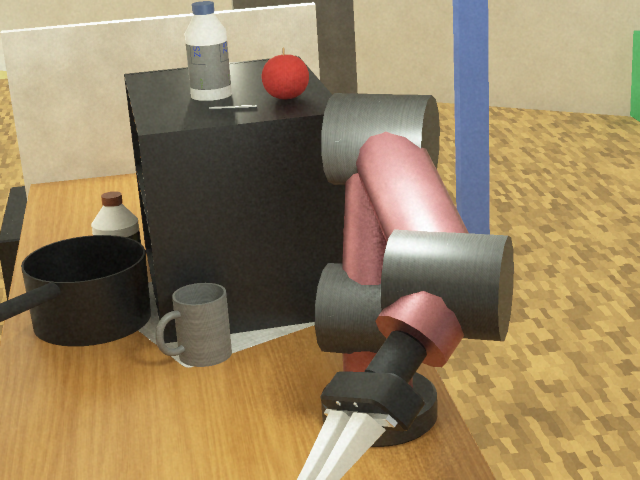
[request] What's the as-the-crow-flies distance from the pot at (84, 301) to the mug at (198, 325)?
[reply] 0.6 feet.
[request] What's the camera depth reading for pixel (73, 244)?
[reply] 5.7 feet.
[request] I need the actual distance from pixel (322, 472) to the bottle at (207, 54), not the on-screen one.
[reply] 2.4 feet.
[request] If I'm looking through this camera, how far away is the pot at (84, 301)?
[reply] 5.2 feet.
